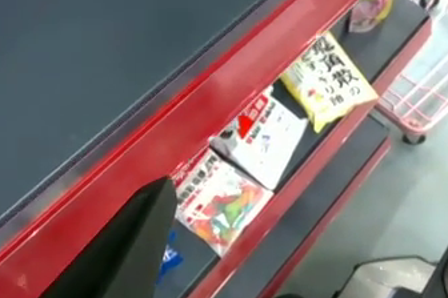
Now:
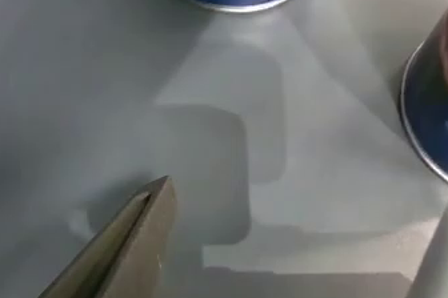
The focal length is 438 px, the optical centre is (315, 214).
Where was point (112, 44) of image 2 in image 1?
out of view
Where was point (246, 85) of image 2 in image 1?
out of view
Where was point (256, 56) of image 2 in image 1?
out of view
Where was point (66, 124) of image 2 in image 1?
out of view
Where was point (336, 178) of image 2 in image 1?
out of view
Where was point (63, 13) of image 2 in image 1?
out of view
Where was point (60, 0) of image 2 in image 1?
out of view
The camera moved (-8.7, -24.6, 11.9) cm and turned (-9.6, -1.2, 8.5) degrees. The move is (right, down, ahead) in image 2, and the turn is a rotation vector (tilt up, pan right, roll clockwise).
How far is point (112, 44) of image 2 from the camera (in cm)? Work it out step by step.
In image 1: out of view, so can't triangulate
Estimated depth ≈ 15.4 cm
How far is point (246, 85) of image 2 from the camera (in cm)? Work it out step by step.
In image 1: out of view, so can't triangulate
Estimated depth ≈ 15.4 cm
